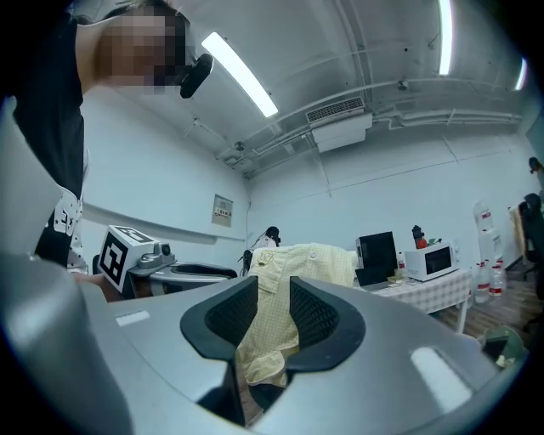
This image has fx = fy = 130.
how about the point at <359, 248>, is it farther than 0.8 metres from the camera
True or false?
true
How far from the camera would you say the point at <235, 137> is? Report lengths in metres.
roughly 2.21 metres
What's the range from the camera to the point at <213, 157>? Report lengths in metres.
roughly 2.37 metres
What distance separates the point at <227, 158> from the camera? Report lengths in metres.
roughly 2.59 metres
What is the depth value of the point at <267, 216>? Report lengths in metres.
roughly 2.69 metres
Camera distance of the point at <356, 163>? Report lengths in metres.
roughly 1.97 metres
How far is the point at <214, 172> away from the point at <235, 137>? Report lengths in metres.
roughly 0.80 metres
